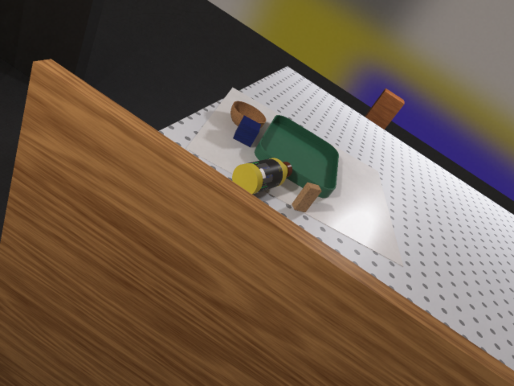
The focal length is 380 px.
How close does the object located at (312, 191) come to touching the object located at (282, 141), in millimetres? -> 66
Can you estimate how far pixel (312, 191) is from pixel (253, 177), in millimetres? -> 115
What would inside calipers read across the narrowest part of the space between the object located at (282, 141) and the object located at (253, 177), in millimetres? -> 15
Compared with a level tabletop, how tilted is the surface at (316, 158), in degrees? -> 0
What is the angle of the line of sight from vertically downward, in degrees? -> 59
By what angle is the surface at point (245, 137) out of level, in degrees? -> 90
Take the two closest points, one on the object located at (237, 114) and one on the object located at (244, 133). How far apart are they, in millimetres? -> 12
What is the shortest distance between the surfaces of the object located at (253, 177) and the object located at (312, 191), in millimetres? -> 34
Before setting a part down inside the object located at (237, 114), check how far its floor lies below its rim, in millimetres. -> 27
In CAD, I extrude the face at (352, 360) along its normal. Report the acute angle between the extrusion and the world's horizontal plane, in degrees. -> 0
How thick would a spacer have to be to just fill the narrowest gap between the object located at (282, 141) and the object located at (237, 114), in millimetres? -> 11
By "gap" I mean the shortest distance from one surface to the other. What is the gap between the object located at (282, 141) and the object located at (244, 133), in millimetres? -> 10
